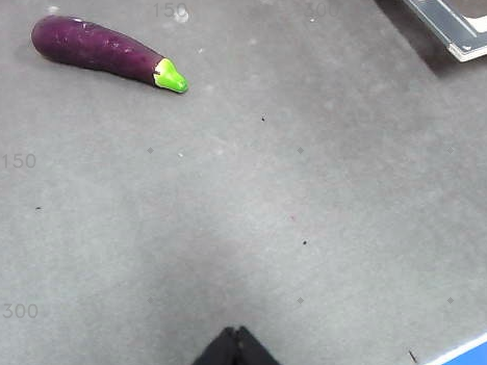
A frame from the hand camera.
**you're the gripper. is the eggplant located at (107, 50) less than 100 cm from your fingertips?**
yes

